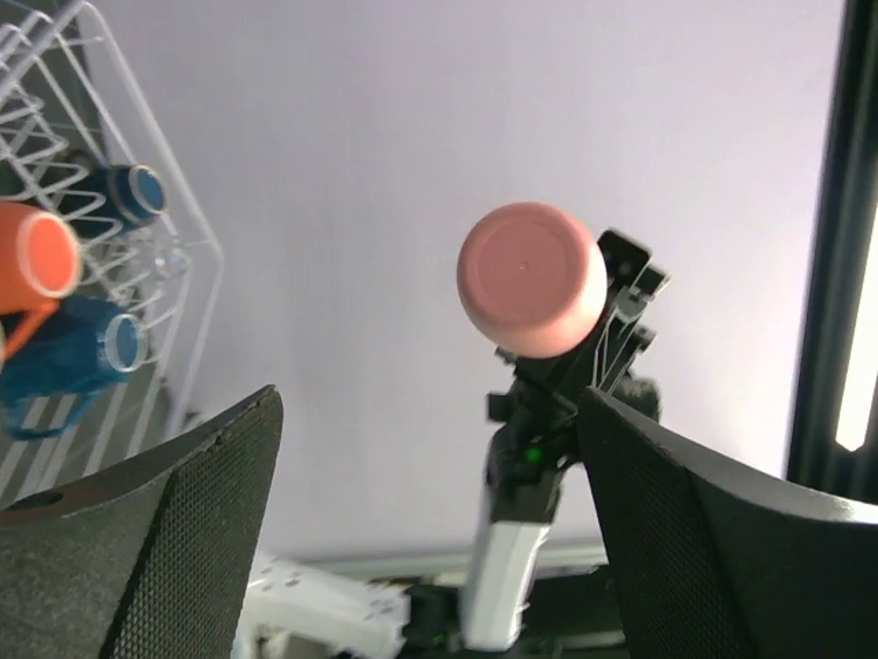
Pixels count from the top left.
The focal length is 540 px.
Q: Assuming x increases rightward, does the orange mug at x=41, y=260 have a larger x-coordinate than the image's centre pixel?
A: no
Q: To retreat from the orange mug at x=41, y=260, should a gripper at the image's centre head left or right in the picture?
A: right
